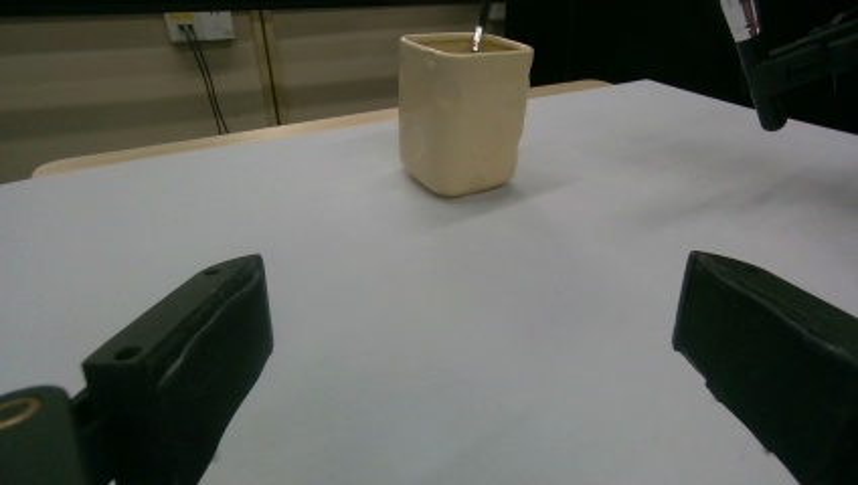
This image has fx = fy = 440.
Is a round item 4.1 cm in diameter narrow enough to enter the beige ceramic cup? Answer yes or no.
Yes.
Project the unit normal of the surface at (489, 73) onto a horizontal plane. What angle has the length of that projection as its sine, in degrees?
89
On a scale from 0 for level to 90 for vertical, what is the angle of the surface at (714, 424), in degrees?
0
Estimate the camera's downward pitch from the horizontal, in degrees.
34
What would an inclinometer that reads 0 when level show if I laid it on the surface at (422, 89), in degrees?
90
